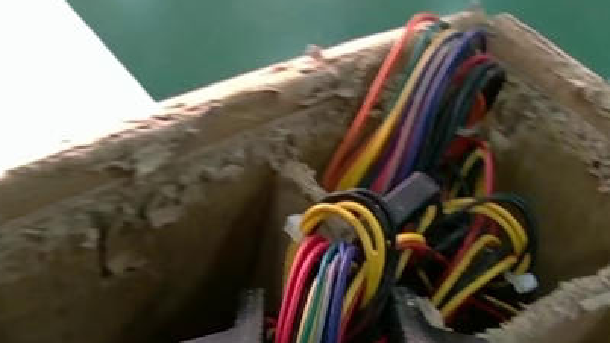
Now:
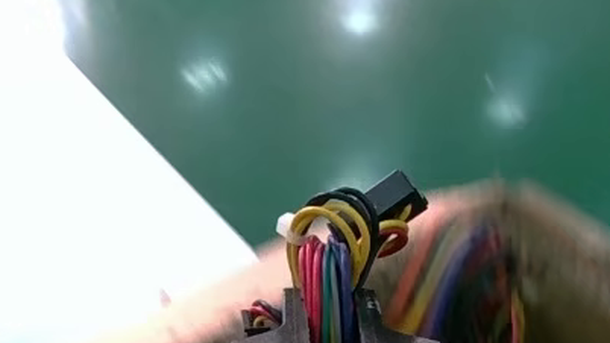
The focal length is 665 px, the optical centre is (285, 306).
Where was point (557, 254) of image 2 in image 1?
[537, 95]
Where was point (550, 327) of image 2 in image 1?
[518, 183]
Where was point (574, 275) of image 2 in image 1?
[554, 120]
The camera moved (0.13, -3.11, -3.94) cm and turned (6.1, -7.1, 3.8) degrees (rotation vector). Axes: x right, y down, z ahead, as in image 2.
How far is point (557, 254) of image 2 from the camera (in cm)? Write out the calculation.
In image 1: (537, 95)
Lens distortion: small
Without the rotation = (537, 95) rotated by (-6.1, 7.1, -3.8) degrees = (614, 142)
Shift in y = 142 − 254 = -112 px
Pixels from centre = 142 − 306 = -164 px
Depth = (focal length × move down − pixels from centre × move ahead) / shift = (665 × (-3.11) − (-164) × (-3.94)) / (-112) = (-2068.15 − 646.16) / (-112) = -2714.31 / (-112) = 24.2 cm
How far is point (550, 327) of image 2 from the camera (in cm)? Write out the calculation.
In image 1: (518, 183)
Lens distortion: small
Without the rotation = (518, 183) rotated by (-6.1, 7.1, -3.8) degrees = (604, 232)
Shift in y = 232 − 327 = -95 px
Pixels from centre = 232 − 306 = -74 px
Depth = (focal length × move down − pixels from centre × move ahead) / shift = (665 × (-3.11) − (-74) × (-3.94)) / (-95) = (-2068.15 − 291.56) / (-95) = -2359.71 / (-95) = 24.8 cm
